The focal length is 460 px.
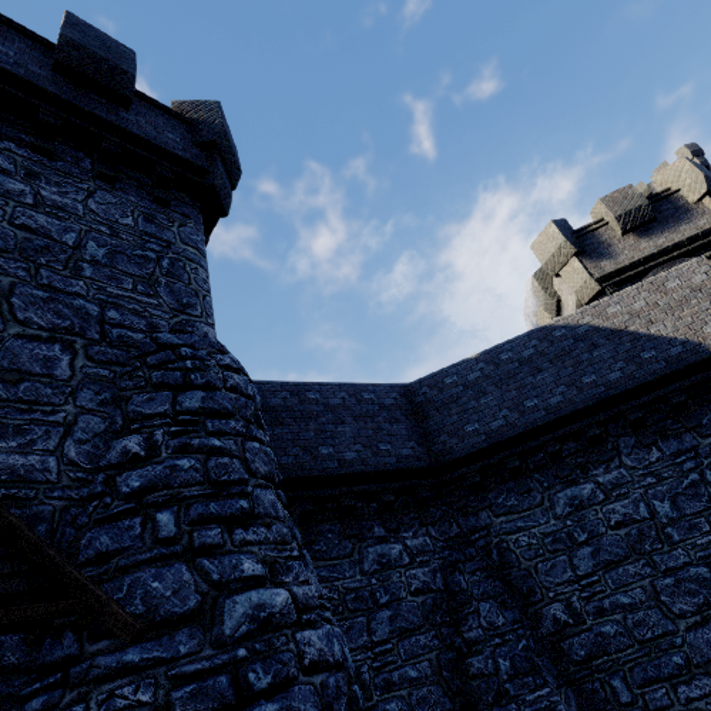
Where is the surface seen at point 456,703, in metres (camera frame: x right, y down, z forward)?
(1.93, 6.65, 8.19)

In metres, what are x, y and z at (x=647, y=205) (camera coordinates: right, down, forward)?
(10.97, -5.56, 16.92)

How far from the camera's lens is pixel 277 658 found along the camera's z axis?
4.58 m

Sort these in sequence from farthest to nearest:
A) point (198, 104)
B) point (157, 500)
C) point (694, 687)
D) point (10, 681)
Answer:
point (198, 104), point (694, 687), point (157, 500), point (10, 681)

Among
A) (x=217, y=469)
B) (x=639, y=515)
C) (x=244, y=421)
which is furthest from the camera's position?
(x=639, y=515)

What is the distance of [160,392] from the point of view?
6.69m

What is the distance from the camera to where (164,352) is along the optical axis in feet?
23.8

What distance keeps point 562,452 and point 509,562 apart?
283 cm

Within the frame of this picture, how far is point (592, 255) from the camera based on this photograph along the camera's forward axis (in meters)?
17.3

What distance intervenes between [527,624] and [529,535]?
1.88m

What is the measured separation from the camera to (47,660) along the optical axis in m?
4.26

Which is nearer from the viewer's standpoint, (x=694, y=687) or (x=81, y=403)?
(x=81, y=403)

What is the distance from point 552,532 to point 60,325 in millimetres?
10205

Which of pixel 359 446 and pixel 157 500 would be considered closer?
pixel 157 500

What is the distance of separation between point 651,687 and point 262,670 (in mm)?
8115

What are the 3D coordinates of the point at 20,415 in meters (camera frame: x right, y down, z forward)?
(-3.97, 0.74, 5.62)

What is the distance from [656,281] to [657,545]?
649cm

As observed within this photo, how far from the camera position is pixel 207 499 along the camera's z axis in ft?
18.8

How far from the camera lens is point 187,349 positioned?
7.46 meters

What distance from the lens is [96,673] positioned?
4121 mm

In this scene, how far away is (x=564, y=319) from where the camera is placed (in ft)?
38.8

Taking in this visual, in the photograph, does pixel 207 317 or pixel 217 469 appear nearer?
pixel 217 469

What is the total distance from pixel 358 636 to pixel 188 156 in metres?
10.7
